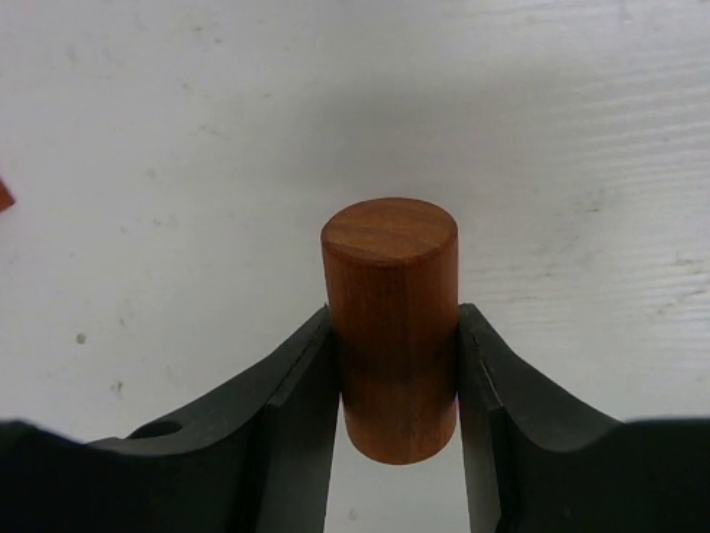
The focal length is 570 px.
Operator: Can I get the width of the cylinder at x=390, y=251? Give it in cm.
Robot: around 2.6 cm
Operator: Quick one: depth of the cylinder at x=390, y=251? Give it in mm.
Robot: around 112 mm
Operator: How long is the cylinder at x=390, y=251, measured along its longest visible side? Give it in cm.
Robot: around 6.3 cm
